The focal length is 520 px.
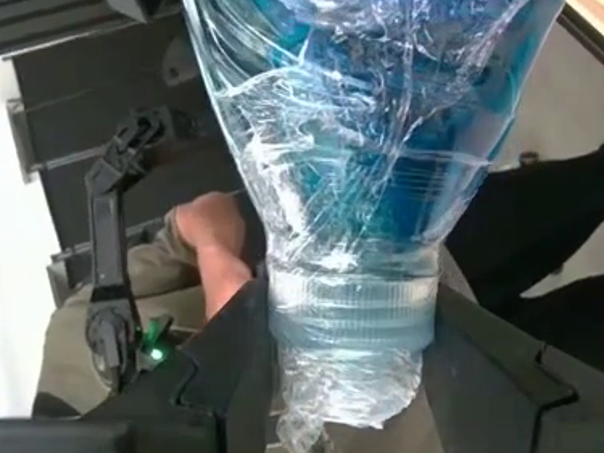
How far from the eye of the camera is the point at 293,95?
0.077 metres

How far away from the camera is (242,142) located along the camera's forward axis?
0.081 meters

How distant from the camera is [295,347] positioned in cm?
8.7

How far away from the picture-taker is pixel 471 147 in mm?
79

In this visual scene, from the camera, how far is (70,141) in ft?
9.439

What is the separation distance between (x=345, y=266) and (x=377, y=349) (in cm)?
1.5

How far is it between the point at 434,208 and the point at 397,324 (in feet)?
0.065

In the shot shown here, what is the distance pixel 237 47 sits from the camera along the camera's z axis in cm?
7.7

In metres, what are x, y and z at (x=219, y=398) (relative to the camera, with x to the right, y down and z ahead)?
(-0.010, 0.020, 0.062)

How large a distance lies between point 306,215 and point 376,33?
0.028m

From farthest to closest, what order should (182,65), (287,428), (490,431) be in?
(182,65), (287,428), (490,431)

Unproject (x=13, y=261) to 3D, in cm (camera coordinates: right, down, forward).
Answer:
(-176.4, 21.7, 320.2)

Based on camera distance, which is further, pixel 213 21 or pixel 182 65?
pixel 182 65

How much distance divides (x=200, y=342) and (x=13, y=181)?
3882 millimetres

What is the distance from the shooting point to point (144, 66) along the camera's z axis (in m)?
3.138

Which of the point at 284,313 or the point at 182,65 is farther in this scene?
the point at 182,65

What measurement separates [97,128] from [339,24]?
3.114 m

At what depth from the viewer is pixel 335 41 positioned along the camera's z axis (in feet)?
0.240

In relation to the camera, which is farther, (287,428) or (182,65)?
(182,65)

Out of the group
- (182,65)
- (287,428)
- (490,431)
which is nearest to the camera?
(490,431)

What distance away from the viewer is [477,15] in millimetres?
72

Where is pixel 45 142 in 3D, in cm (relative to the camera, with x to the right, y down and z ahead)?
(-140.8, -46.1, 287.1)
